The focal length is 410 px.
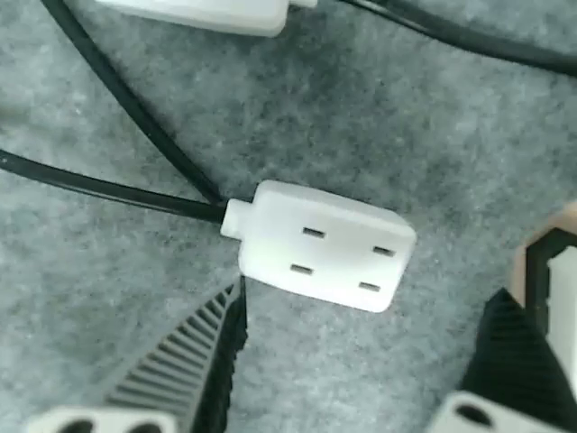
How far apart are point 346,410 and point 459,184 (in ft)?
0.32

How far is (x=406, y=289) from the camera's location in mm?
147

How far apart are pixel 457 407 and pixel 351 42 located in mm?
100

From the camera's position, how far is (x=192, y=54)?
121 millimetres

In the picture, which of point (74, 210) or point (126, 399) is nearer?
point (126, 399)

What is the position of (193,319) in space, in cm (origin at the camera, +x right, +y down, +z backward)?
(-2.3, 2.5, -9.7)

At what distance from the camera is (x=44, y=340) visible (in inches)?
5.73

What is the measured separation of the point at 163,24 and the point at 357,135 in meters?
0.07

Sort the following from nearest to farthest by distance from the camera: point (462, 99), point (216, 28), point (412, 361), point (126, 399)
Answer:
1. point (126, 399)
2. point (216, 28)
3. point (462, 99)
4. point (412, 361)

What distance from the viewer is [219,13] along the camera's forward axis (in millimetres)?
101

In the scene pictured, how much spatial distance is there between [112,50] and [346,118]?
0.238 ft

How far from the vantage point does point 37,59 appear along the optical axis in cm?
11.9

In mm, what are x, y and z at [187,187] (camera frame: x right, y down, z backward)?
(-33, -10, -132)

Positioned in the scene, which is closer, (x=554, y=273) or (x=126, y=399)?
(x=126, y=399)

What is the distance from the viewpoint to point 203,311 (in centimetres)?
10.0

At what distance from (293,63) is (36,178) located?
0.267ft

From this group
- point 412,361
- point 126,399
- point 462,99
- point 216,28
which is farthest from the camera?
point 412,361

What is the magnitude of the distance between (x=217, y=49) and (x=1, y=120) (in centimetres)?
6.9

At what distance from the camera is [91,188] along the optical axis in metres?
0.12

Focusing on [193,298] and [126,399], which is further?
[193,298]

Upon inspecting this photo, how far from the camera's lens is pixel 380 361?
156 millimetres

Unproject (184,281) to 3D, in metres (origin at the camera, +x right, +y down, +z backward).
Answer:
(-0.036, 0.023, -0.142)

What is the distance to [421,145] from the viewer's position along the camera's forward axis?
13.3 cm
